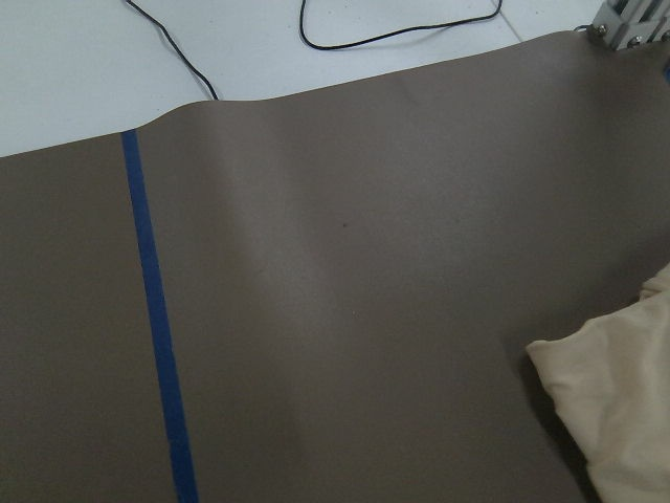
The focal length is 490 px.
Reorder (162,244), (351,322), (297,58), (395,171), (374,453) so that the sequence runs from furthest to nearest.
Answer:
(297,58)
(395,171)
(162,244)
(351,322)
(374,453)

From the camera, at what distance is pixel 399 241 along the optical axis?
300mm

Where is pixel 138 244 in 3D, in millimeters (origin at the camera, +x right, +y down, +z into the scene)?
(-119, -6, 295)

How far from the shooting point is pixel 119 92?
0.494 metres

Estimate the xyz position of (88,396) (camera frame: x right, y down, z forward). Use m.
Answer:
(-0.129, 0.074, 0.253)

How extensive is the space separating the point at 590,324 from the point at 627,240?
0.236 feet

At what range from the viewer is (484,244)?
300mm

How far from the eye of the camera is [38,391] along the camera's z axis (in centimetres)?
25.4

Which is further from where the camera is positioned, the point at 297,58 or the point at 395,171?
the point at 297,58

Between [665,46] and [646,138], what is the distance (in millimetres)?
104

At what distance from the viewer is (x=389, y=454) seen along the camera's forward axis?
0.243 meters

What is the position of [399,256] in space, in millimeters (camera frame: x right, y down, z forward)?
(39, 1, 295)

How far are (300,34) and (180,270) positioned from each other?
36.5cm

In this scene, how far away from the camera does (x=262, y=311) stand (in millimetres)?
277

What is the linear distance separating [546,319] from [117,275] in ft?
0.819

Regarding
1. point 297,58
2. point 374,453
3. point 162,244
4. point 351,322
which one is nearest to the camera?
point 374,453

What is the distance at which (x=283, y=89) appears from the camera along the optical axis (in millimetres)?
503

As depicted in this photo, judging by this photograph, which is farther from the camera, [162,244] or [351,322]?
[162,244]

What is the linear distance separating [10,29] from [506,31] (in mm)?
555

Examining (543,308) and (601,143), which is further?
(601,143)

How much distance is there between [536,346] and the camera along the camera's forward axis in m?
0.269

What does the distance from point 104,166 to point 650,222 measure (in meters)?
0.356

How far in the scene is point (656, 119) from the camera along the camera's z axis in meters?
0.351
